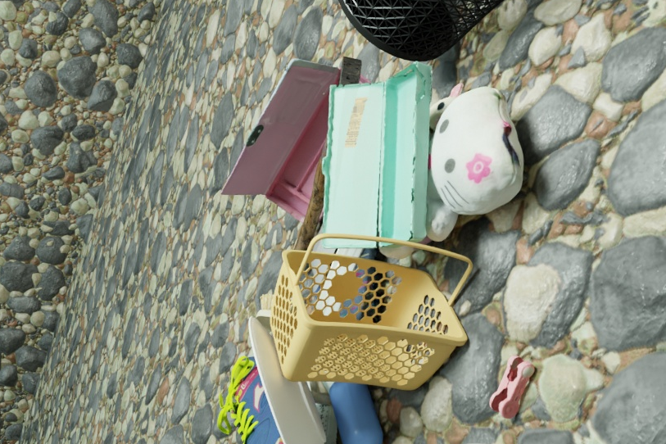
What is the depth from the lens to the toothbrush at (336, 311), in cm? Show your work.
Opposite edges: (332, 273), (332, 380)
True span across the view ≈ 14.4 cm
Span in pixels = 380 - 273 = 107 px
Focal length ≈ 750 px
Distance = focal length × true span / span in pixels = 750 × 14.4 / 107 = 100.9 cm
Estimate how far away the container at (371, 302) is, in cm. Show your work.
Opposite edges: (270, 329), (464, 329)
True span across the view ≈ 20.3 cm
Span in pixels = 464 - 270 = 194 px
Distance = focal length × true span / span in pixels = 750 × 20.3 / 194 = 78.5 cm
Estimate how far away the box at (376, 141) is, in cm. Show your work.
Opposite edges: (412, 62), (405, 240)
True span across the view ≈ 19.0 cm
Span in pixels = √((412 - 405)² + (240 - 62)²) = 178 px
Distance = focal length × true span / span in pixels = 750 × 19.0 / 178 = 80.1 cm
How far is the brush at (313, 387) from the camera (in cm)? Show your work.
Opposite edges: (259, 295), (330, 405)
True span across the view ≈ 18.0 cm
Span in pixels = √((330 - 259)² + (405 - 295)²) = 131 px
Distance = focal length × true span / span in pixels = 750 × 18.0 / 131 = 103.1 cm
